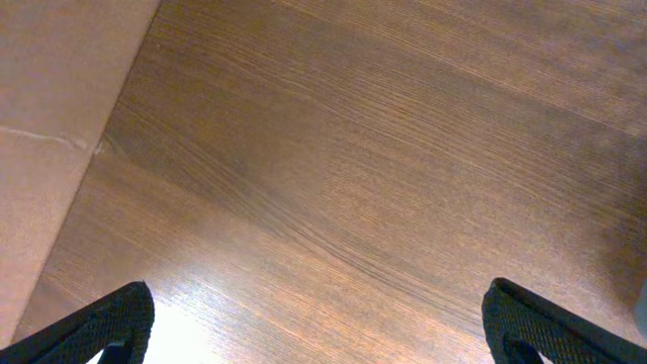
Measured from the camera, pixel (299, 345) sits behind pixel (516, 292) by 0.321 m.
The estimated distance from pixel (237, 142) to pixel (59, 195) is 0.264 m.
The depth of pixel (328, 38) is 0.423 m.
